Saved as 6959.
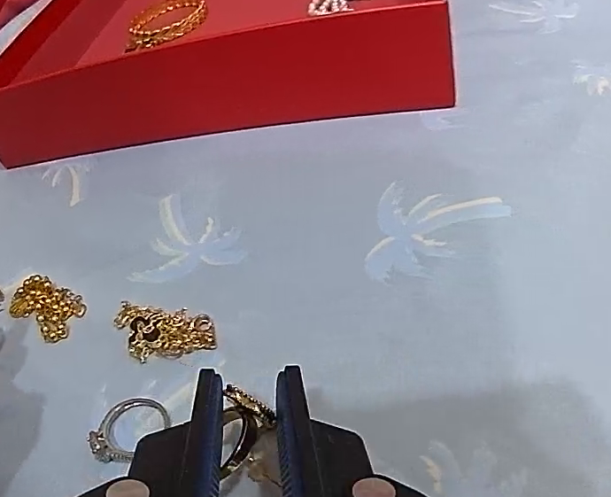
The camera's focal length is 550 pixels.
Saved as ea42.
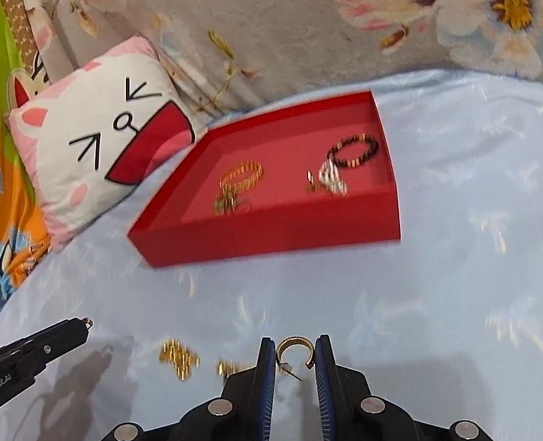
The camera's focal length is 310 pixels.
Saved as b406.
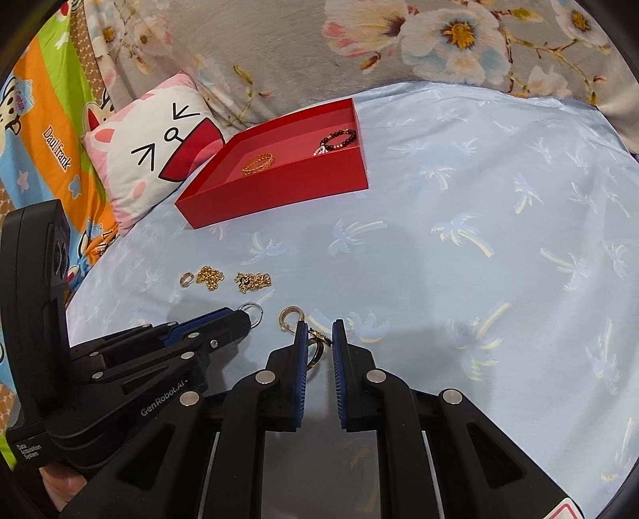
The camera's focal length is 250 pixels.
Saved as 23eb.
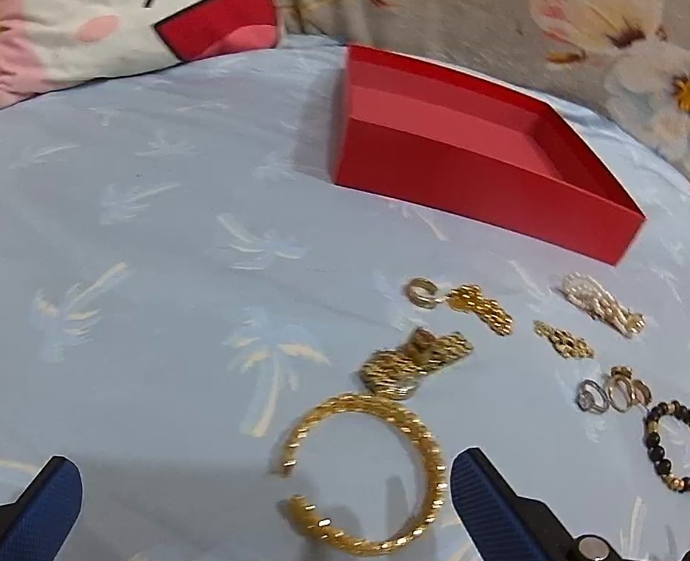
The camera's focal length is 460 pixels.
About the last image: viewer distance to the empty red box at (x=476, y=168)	0.284 m
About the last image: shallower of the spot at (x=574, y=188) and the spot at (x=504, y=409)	the spot at (x=504, y=409)
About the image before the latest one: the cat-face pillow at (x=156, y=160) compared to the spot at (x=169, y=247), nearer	the spot at (x=169, y=247)
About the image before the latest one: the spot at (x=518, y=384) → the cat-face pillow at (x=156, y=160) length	0.659 m
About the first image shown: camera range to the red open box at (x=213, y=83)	0.222 m
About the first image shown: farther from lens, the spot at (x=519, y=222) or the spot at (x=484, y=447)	the spot at (x=519, y=222)
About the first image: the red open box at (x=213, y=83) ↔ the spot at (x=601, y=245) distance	0.163 m
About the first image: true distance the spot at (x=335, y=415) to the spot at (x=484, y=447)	0.041 m
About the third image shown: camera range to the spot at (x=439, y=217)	0.187 m
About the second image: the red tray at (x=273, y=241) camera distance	0.241 m
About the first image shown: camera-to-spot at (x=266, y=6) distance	0.328 m
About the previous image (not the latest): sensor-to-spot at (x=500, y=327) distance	0.114 m
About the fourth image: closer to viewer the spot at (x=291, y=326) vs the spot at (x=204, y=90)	the spot at (x=291, y=326)
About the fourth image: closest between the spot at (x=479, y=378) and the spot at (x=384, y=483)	the spot at (x=384, y=483)
